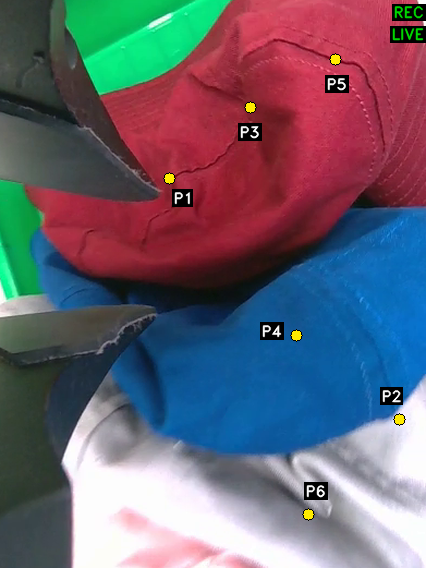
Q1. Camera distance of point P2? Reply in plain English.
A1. I'd say 16.0 centimeters.

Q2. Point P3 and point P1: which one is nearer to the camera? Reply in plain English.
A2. Point P3, it seems.

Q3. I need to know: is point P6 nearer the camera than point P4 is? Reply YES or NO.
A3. NO

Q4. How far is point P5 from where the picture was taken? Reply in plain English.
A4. Close to 13.9 centimeters.

